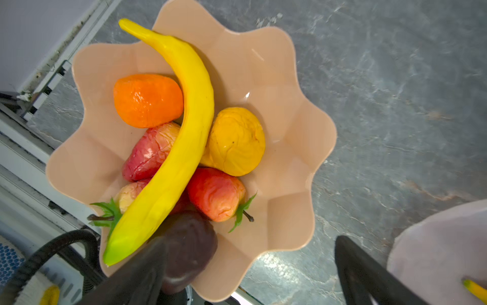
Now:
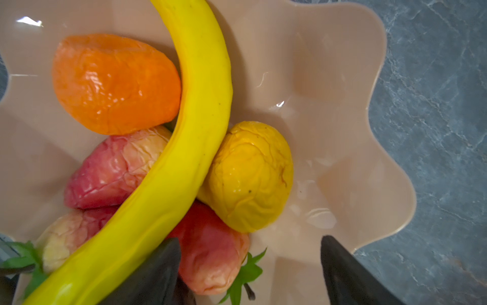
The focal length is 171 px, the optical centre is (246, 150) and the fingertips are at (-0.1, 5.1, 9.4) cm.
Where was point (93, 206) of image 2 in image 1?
[141, 176]
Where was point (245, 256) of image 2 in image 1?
[241, 194]
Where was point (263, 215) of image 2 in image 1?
[246, 157]
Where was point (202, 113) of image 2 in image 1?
[198, 103]
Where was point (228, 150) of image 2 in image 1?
[217, 124]
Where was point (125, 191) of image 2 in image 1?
[159, 163]
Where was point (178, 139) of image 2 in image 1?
[186, 121]
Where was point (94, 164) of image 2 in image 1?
[140, 148]
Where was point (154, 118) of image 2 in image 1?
[170, 114]
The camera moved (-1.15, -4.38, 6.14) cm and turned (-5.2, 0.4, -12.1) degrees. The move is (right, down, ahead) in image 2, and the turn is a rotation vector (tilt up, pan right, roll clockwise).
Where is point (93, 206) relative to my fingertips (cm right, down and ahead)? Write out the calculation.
Match in image 1: (141, 176)
Lens distortion: small
Without the rotation = (141, 176) rotated by (5.2, -0.4, 12.1) degrees = (138, 138)
Shift in y = 138 - 206 = -68 px
Pixels from centre = 138 - 150 = -12 px
Depth = (focal length × move down - pixels from centre × move ahead) / shift = (171 × (-4.38) - (-12) × 6.14) / (-68) = (-748.98 - (-73.68)) / (-68) = -675.3 / (-68) = 9.9 cm
Right of the camera ≈ -8.9 cm
Down from the camera ≈ 3.0 cm
Offset = (right, down, depth) - fingertips = (-8.9, 3.0, 9.9) - (-0.1, 5.1, 9.4) = (-8.8, -2.1, 0.5) cm
Between the fingers? no
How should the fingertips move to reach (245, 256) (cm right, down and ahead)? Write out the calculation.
Match in image 1: (241, 194)
Lens distortion: small
Without the rotation = (241, 194) rotated by (5.2, -0.4, 12.1) degrees = (233, 176)
Shift in y = 176 - 256 = -80 px
Pixels from centre = 176 - 150 = 26 px
Depth = (focal length × move down - pixels from centre × move ahead) / shift = (171 × (-4.38) - 26 × 6.14) / (-80) = (-748.98 - 159.64) / (-80) = -908.62 / (-80) = 11.4 cm
Right of the camera ≈ -0.1 cm
Down from the camera ≈ 6.6 cm
Offset = (right, down, depth) - fingertips = (-0.1, 6.6, 11.4) - (-0.1, 5.1, 9.4) = (0.0, 1.5, 2.0) cm
Between the fingers? no
